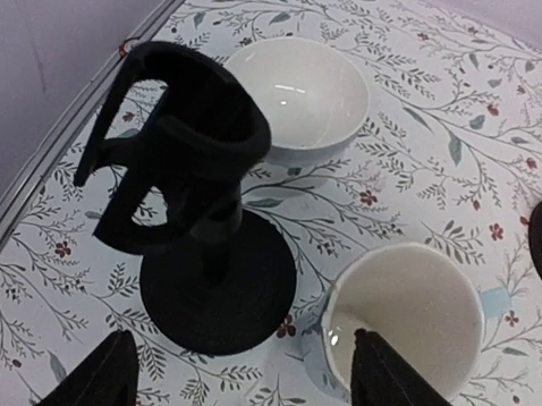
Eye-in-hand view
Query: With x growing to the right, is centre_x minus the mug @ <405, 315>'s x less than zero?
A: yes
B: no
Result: A
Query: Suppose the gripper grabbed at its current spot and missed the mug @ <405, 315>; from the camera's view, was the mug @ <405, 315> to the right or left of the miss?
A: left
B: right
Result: B
